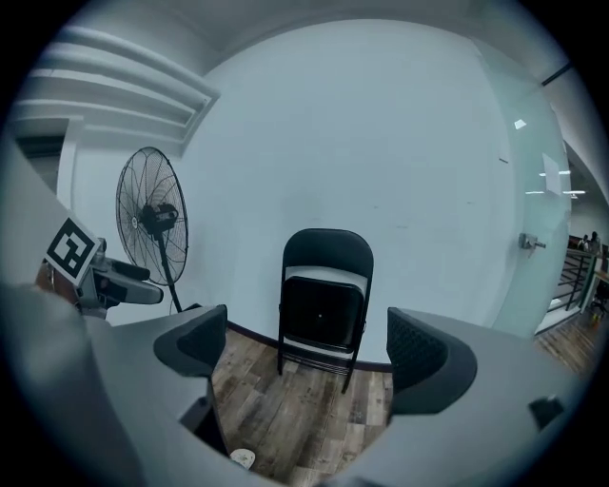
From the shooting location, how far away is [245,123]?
2.366 ft

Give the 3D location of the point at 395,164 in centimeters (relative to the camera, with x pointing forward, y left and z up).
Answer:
(53.1, -40.6, 34.7)

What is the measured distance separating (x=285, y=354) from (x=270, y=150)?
54.26 inches

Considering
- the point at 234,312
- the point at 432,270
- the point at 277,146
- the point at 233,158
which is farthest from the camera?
the point at 234,312

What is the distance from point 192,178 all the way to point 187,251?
2.232 ft

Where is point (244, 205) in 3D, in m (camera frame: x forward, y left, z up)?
(0.831, 0.369, 0.221)

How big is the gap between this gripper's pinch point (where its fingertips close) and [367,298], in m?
0.629

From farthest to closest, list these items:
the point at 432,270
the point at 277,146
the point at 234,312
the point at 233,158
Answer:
the point at 234,312, the point at 233,158, the point at 277,146, the point at 432,270

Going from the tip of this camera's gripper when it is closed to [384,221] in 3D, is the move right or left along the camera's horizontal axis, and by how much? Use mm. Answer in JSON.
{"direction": "right", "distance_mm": 373}

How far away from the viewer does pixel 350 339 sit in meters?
0.661

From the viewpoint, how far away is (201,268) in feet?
3.693

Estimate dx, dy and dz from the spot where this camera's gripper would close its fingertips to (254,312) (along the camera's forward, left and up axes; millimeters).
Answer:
(885, 368, -482)

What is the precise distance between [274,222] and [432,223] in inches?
31.16

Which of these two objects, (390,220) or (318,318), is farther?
(318,318)

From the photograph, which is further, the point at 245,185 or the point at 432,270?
the point at 245,185

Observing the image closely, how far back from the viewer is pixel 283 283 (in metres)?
0.745

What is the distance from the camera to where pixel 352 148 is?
0.578m

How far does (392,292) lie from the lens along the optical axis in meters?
0.642

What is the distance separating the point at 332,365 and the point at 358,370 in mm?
191

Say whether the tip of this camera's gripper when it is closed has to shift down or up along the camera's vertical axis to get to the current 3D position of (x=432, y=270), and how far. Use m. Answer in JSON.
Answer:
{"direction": "down", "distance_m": 0.087}

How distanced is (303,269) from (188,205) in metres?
1.134

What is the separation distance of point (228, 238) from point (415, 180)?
44.08 inches

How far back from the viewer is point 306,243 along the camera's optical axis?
0.704 m

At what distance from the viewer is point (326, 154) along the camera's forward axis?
62.2cm

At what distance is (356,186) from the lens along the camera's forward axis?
611 mm

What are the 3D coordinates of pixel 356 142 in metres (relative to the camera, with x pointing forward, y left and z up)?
(0.565, -0.241, 0.461)

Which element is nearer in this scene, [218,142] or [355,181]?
[355,181]
